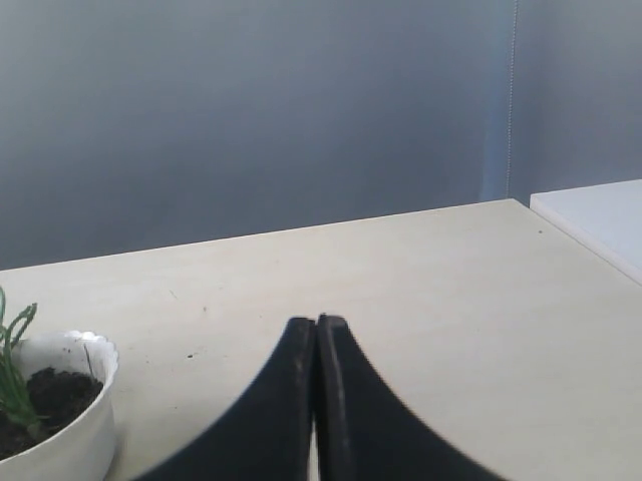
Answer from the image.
Along the camera's viewing axis, the pot at pixel 74,441 is 30 centimetres out.
From where the picture was taken, the spot at pixel 139,162 is about 94 centimetres away.
The direct distance between the spot at pixel 44,415 and the spot at pixel 38,449 works out to 8 centimetres.
In this image, the depth of the spot at pixel 111,301 is roughly 58 centimetres.
The distance from the camera to the spot at pixel 448,83 is 96 centimetres.
Measured from the camera, the spot at pixel 301,313 is 52 centimetres away.
Of the pair the spot at pixel 44,415 and the spot at pixel 38,449, the one farther out is the spot at pixel 44,415.
